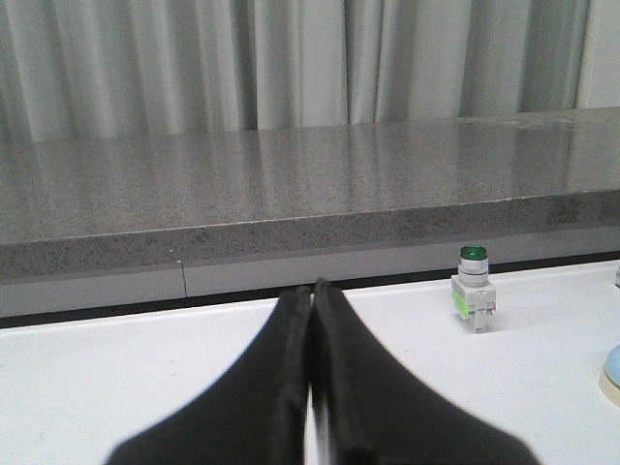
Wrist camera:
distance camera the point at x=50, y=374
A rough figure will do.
I'd estimate 43 centimetres.
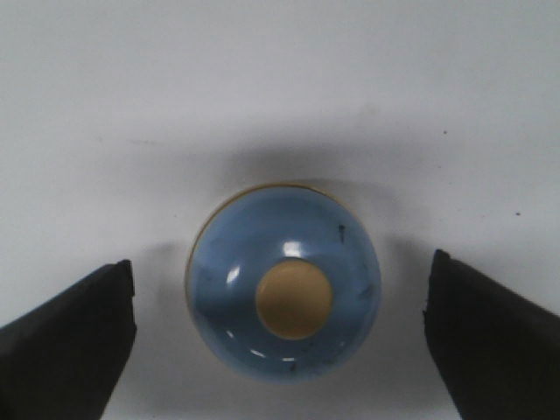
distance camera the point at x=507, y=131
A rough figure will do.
I'd estimate 16 centimetres.
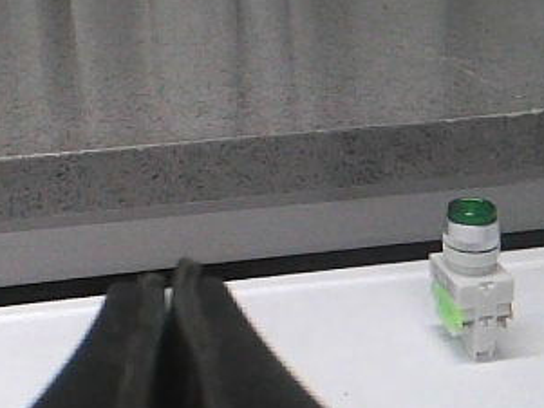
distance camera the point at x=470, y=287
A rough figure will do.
I'd estimate 47 centimetres.
